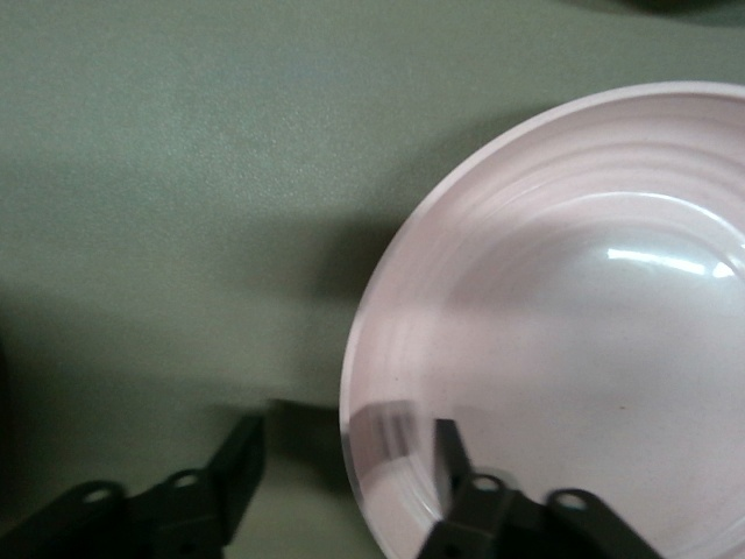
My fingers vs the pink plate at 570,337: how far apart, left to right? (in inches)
3.2 in to the right
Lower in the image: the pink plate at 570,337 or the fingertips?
the fingertips
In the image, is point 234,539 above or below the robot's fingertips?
below
